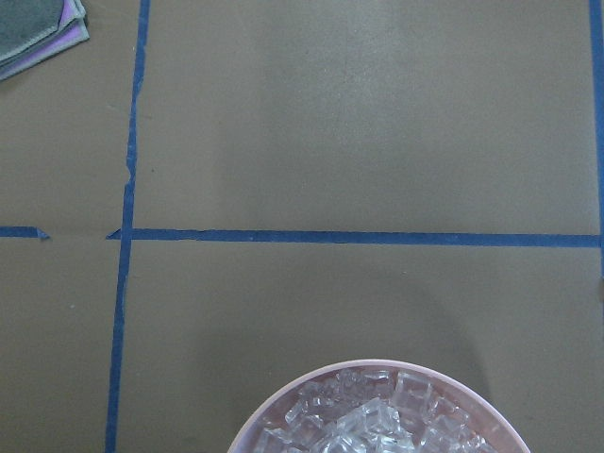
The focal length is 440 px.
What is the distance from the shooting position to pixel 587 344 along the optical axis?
343 mm

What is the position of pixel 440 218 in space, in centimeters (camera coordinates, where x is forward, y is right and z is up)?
(36.6, 11.5, 0.6)

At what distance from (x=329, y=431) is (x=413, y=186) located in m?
0.204

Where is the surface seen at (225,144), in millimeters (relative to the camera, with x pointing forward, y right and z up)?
(393, -70, 72)

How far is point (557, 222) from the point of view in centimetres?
35.6

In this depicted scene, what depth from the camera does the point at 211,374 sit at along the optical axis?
371 mm

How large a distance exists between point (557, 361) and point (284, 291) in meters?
0.225

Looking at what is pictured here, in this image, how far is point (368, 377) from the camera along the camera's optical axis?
1.025ft

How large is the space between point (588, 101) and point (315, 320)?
11.55 inches

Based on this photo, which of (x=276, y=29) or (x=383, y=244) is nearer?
(x=383, y=244)

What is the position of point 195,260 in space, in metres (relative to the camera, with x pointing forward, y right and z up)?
(0.383, -0.094, -0.032)

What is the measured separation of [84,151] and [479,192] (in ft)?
1.167

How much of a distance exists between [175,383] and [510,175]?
13.14 inches

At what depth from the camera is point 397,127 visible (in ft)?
1.242

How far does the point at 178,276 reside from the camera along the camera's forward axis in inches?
15.10

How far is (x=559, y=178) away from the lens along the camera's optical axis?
0.360 m

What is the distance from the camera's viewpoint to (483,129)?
0.371 metres

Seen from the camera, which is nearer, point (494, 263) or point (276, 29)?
point (494, 263)

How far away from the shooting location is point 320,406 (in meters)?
0.311

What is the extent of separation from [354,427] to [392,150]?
22.2 cm
